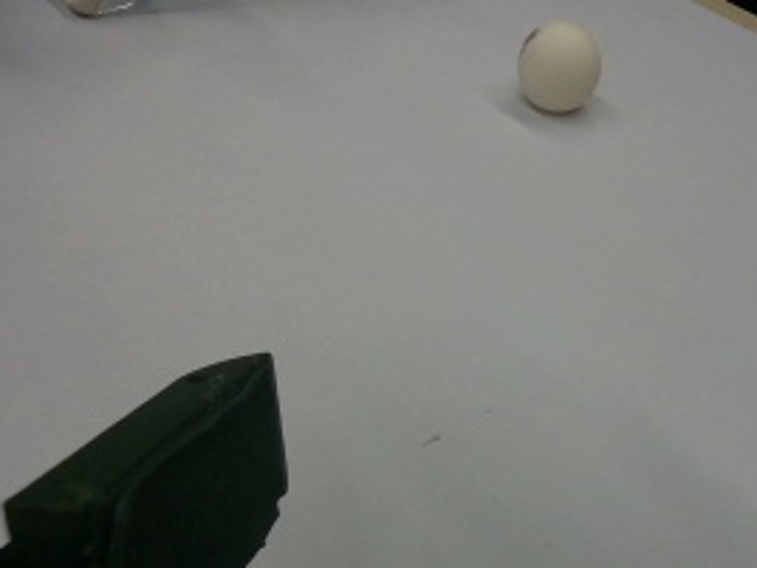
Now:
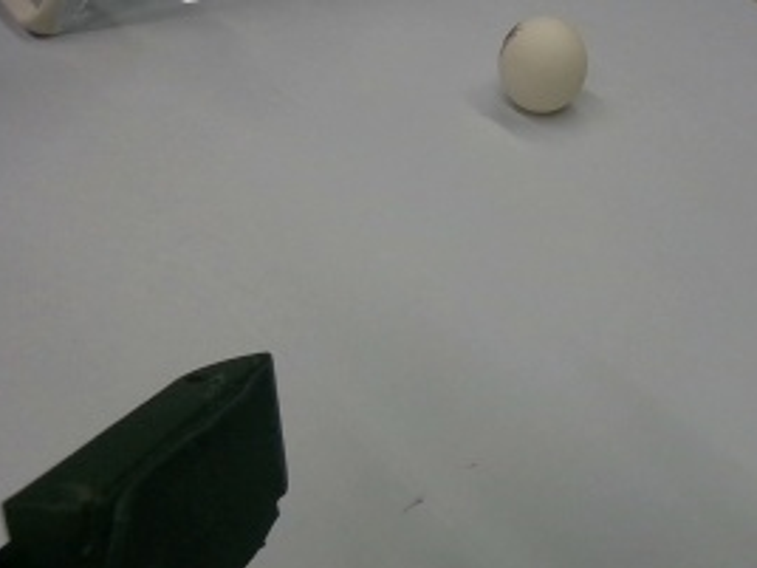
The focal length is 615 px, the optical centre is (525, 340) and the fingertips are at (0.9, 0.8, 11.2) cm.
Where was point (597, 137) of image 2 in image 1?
[609, 139]
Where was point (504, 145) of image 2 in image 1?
[520, 142]
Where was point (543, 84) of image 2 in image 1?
[559, 85]
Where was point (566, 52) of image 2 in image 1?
[582, 56]
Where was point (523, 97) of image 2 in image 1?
[540, 97]
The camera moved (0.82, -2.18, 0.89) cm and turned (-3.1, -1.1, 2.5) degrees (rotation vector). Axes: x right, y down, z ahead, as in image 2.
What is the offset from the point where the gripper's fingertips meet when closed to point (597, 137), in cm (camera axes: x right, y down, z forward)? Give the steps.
Match in image 1: (609, 139)
Lens distortion: small
With the camera's turn undone = (609, 139) rotated by (3.1, 1.1, -2.5) degrees = (613, 97)
Disparity in y = 97 - 137 = -40 px
Pixels from centre = 97 - 340 = -243 px
Depth = (focal length * move down - pixels from centre * move ahead) / disparity = (615 * (-2.18) - (-243) * 0.89) / (-40) = (-1340.7 - (-216.27)) / (-40) = -1124.43 / (-40) = 28.1 cm
Right of the camera = (x - centre x) * depth / focal length = (597 - 525) * 28.1 / 615 = 3.3 cm
Down from the camera = (y - centre y) * depth / focal length = (137 - 340) * 28.1 / 615 = -9.3 cm
Offset = (right, down, depth) - fingertips = (3.3, -9.3, 28.1) - (0.9, 0.8, 11.2) = (2.4, -10.1, 16.9) cm
Would closing now pinch that exact spot? no
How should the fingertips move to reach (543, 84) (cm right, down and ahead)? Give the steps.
Match in image 1: (559, 85)
Lens distortion: small
With the camera's turn undone = (559, 85) rotated by (3.1, 1.1, -2.5) degrees = (560, 43)
Disparity in y = 43 - 84 = -41 px
Pixels from centre = 43 - 340 = -297 px
Depth = (focal length * move down - pixels from centre * move ahead) / disparity = (615 * (-2.18) - (-297) * 0.89) / (-41) = (-1340.7 - (-264.33)) / (-41) = -1076.37 / (-41) = 26.3 cm
Right of the camera = (x - centre x) * depth / focal length = (543 - 525) * 26.3 / 615 = 0.8 cm
Down from the camera = (y - centre y) * depth / focal length = (84 - 340) * 26.3 / 615 = -10.9 cm
Offset = (right, down, depth) - fingertips = (0.8, -10.9, 26.3) - (0.9, 0.8, 11.2) = (-0.1, -11.7, 15.1) cm
Would closing now pinch that exact spot? no
